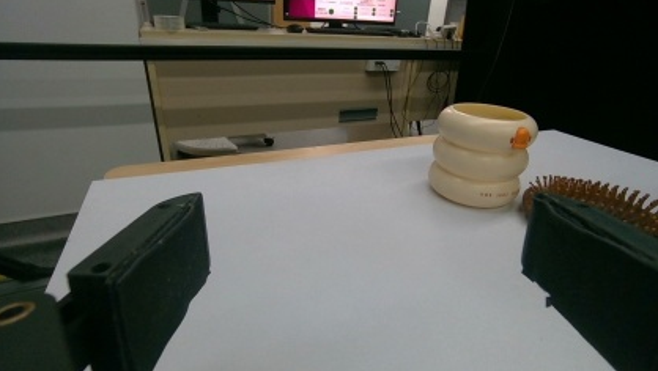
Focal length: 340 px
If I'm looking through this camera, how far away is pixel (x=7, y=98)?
Its depth is about 111cm.
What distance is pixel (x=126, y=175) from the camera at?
Approximately 46cm.
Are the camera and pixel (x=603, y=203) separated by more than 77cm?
No.
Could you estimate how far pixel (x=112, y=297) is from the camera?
Pixel (x=112, y=297) sits about 6cm away.
